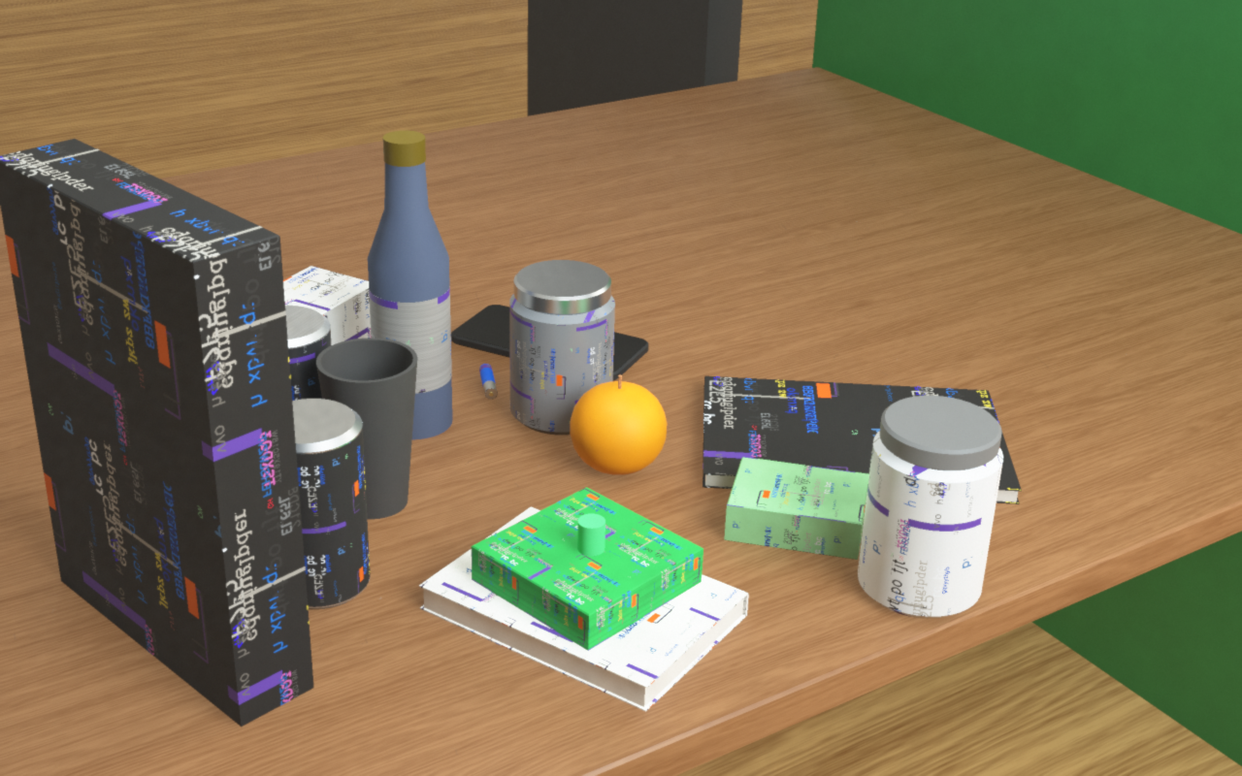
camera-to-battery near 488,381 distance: 50.2 inches
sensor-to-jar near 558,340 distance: 46.4 inches
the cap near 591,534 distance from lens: 38.8 inches
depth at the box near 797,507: 42.6 inches
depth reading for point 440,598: 39.4 inches
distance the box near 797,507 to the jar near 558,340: 8.9 inches
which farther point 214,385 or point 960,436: point 960,436
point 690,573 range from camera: 39.5 inches
